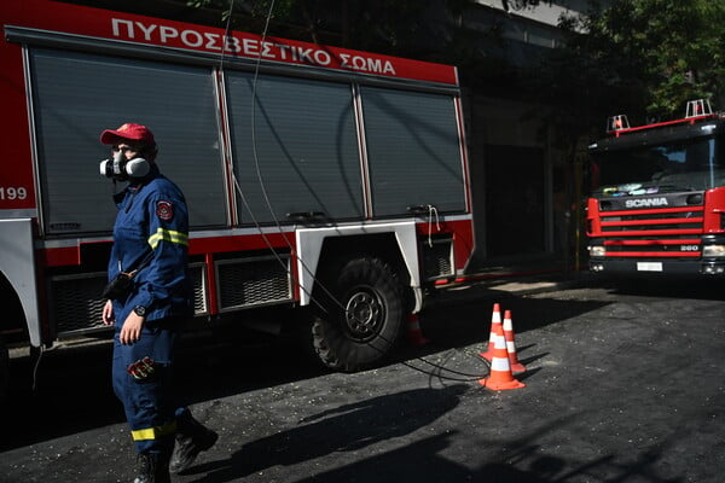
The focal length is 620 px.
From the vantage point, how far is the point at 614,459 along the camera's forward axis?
3.66 m

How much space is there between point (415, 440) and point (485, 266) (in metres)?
11.7

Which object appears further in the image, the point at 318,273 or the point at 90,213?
the point at 318,273

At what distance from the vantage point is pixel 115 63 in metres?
4.46

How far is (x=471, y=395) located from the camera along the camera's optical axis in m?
4.99

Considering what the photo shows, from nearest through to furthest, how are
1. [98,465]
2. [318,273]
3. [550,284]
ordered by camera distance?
[98,465] → [318,273] → [550,284]

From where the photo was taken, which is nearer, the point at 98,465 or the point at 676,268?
the point at 98,465

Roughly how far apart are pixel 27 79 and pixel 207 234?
1.59 meters

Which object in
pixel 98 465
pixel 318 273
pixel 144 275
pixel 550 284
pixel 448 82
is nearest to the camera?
pixel 144 275

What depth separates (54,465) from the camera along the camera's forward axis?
3.85 metres

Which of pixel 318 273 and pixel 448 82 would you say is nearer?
pixel 318 273

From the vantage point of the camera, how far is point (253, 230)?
504 centimetres

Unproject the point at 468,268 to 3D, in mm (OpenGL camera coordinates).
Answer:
(1137, -292, -6699)

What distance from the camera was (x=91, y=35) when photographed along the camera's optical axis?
4332 millimetres

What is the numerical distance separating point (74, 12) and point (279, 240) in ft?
7.30

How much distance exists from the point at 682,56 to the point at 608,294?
541 centimetres

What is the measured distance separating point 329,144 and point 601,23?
952 cm

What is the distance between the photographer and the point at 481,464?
3.63m

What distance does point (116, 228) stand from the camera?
3215 millimetres

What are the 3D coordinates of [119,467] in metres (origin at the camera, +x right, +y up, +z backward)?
(-1.47, -1.37, -3.76)

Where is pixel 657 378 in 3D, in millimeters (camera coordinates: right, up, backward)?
(2533, -1176, -5340)

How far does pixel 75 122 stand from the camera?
423cm

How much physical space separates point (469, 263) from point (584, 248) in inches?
400
